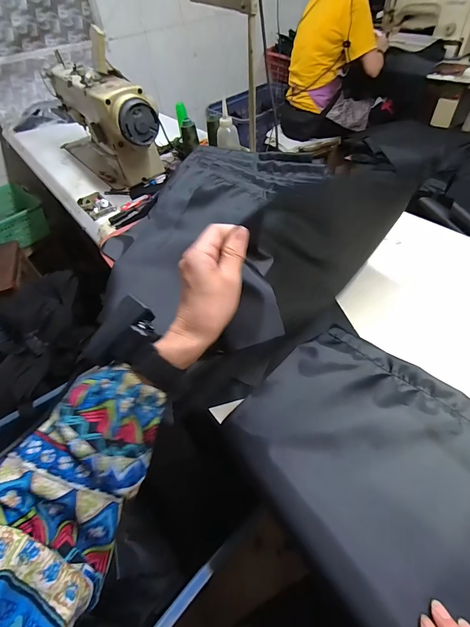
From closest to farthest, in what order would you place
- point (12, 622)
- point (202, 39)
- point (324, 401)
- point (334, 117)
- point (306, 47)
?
point (12, 622), point (324, 401), point (306, 47), point (334, 117), point (202, 39)

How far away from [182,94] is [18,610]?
2.289 metres

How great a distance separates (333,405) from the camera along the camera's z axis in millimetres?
372

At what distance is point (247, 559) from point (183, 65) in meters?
2.343

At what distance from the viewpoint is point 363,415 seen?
35.9cm

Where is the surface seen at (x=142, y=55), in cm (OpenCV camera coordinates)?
(-48.7, -135.2, 158.1)

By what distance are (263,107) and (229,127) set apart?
153.1cm

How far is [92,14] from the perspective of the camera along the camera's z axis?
1297mm

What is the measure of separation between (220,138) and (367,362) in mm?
658

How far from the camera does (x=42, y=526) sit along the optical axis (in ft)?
0.769

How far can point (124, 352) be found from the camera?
27.2 centimetres

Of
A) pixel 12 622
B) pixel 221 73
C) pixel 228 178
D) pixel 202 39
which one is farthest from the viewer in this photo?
pixel 221 73

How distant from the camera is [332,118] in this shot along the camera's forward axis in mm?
1444

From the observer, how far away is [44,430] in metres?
0.260

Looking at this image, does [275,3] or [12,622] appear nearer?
[12,622]

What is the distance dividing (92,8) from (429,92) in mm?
1505

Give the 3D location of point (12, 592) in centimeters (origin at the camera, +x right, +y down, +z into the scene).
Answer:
(-14.2, 17.8, 19.3)

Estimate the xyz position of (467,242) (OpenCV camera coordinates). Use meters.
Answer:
(0.413, -0.126, 0.537)

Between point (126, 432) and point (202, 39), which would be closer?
point (126, 432)

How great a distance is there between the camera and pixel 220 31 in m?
1.734

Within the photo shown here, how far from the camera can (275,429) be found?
0.367m

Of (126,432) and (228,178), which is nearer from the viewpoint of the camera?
(126,432)

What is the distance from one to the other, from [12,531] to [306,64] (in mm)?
1745
